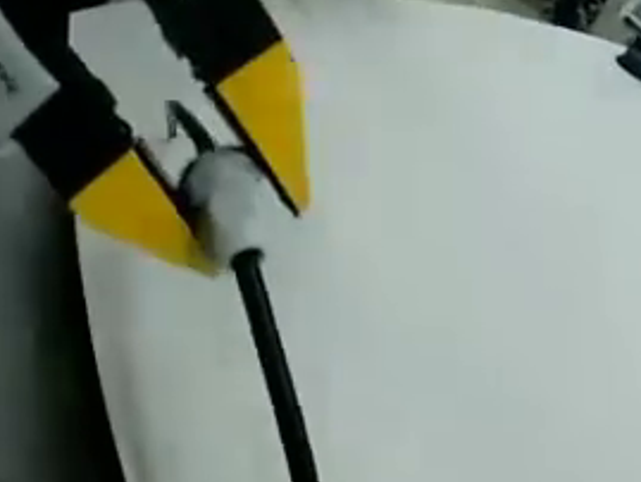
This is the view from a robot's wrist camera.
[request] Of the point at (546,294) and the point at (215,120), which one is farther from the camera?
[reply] the point at (215,120)
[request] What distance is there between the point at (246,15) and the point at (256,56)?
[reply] 1.0 centimetres
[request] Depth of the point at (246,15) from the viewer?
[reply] 10.7 centimetres
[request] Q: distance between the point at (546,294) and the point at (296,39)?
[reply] 31.7 centimetres
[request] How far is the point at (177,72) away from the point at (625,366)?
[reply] 38.8 centimetres
